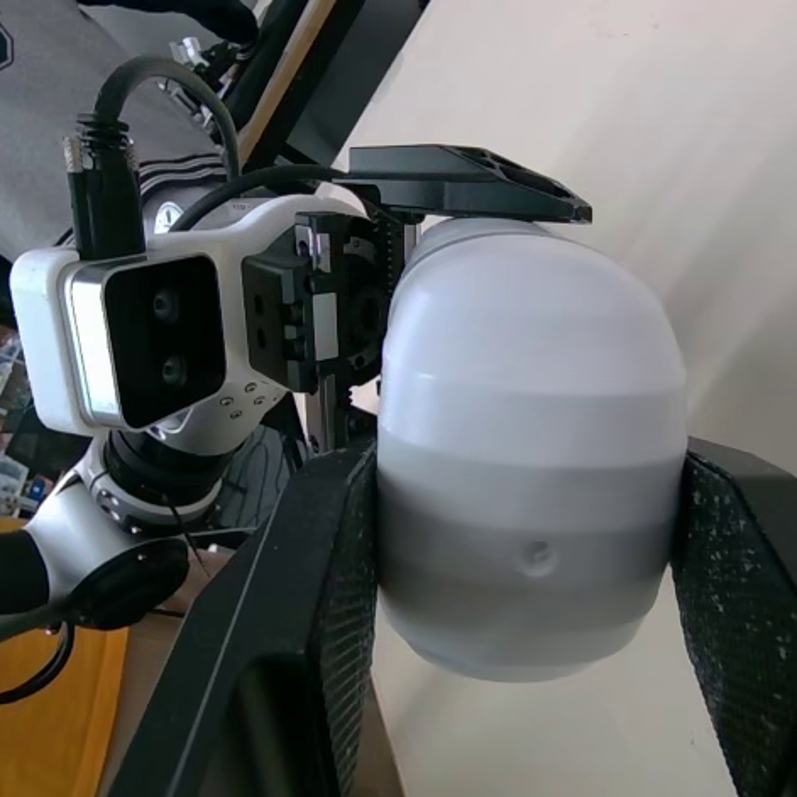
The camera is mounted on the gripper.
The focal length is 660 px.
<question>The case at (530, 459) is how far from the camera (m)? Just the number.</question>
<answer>0.078</answer>
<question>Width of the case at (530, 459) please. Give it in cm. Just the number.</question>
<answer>3.9</answer>
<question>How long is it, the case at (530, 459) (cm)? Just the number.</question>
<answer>6.1</answer>
